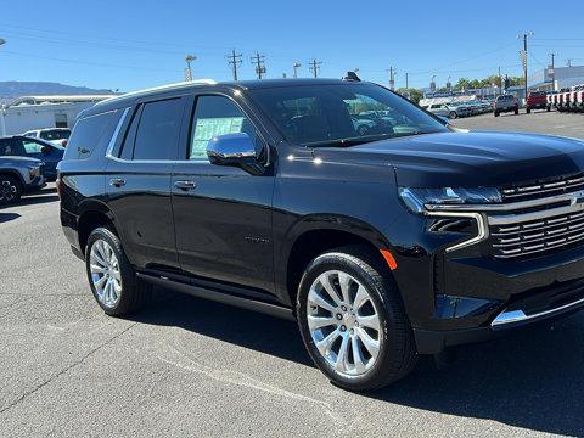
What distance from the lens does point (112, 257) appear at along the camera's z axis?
20.0 ft

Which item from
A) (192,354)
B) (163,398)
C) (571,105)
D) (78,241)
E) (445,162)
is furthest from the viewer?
(571,105)

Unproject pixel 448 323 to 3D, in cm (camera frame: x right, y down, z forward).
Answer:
(82, 55, 352)

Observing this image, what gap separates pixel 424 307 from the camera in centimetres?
357

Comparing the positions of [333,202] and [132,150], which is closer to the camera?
[333,202]

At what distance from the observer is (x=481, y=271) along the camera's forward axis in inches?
136

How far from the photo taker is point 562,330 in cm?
471

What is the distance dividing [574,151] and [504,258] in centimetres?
89

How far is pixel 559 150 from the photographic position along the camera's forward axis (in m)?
3.84

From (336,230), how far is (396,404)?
106 cm

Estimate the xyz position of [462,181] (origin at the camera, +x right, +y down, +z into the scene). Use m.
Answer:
(0.88, -0.19, 3.46)

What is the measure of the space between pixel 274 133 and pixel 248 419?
1.81 meters

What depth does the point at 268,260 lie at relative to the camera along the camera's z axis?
440cm

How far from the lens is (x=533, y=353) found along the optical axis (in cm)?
437

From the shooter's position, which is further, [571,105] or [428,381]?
[571,105]

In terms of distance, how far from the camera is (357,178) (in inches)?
150

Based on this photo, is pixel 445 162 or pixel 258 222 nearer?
pixel 445 162

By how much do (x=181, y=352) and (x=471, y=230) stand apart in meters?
2.59

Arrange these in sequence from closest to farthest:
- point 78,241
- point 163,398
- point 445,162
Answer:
point 445,162, point 163,398, point 78,241

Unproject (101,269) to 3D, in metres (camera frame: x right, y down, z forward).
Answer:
(-1.76, 0.47, 6.33)

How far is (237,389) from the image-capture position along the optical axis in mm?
4300

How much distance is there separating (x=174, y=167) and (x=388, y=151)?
1.89 metres

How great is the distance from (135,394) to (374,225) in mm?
1940
